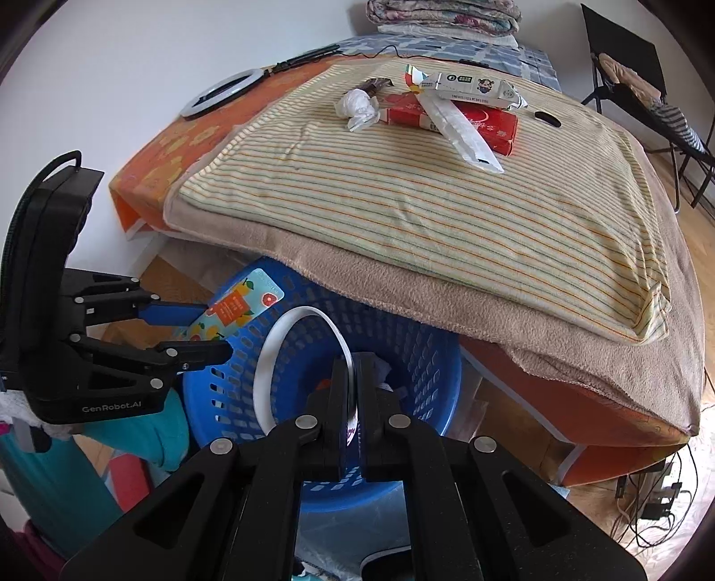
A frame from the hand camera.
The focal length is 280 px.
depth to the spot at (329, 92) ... 342 millimeters
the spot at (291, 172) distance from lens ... 247 millimeters
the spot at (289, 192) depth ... 231 millimeters
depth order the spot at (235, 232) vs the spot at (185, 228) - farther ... The spot at (185, 228)
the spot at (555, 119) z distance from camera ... 232 millimeters
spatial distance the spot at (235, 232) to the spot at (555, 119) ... 416 millimeters
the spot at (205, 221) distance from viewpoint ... 245 millimeters
